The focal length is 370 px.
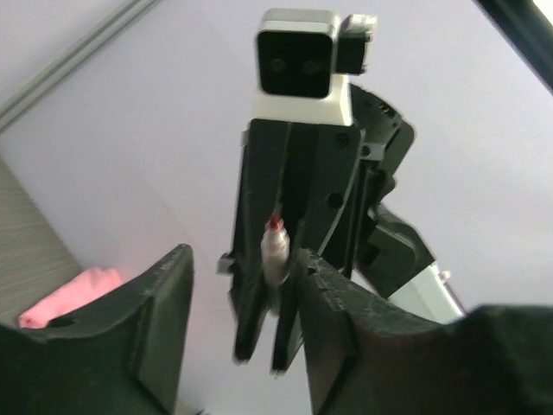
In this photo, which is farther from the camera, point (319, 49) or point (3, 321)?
point (3, 321)

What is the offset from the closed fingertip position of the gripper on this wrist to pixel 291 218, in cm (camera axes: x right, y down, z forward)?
(2.1, -1.3, 5.5)

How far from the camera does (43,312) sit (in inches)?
20.10

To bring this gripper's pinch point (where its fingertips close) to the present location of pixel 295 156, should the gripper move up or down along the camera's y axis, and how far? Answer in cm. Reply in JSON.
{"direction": "up", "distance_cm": 4.6}

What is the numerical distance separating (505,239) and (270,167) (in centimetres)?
70.0

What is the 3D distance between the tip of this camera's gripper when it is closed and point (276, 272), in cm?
1.6

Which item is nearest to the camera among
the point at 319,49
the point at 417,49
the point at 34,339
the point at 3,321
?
the point at 34,339

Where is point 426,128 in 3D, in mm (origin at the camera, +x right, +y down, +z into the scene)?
(282, -149, 727)

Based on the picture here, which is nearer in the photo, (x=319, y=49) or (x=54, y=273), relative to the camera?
(x=319, y=49)

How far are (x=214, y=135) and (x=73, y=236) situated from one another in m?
0.350

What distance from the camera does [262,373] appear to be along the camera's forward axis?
0.750 metres

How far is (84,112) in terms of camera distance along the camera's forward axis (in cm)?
73.8

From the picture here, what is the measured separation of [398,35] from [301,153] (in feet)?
2.094

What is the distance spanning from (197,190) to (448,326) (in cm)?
72.3

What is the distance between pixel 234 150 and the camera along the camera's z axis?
2.427ft

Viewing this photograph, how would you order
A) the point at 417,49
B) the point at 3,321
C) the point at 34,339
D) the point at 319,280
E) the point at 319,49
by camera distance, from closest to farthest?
the point at 34,339
the point at 319,280
the point at 319,49
the point at 3,321
the point at 417,49

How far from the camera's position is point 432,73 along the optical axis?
2.380 feet

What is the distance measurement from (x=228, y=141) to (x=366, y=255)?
1.650 ft

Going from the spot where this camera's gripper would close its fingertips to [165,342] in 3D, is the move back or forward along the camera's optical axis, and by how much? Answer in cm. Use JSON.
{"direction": "back", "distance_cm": 5.0}

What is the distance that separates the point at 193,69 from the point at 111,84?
6.71 inches

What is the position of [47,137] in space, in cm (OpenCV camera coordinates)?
(-47.6, -14.4, 73.8)

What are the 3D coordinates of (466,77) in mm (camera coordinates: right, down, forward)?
(355, -244, 725)

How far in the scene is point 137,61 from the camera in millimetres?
736

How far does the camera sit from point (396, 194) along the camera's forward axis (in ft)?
2.395

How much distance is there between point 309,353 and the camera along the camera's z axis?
118 millimetres

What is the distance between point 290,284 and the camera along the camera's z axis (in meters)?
0.150

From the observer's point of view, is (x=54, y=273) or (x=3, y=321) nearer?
(x=3, y=321)
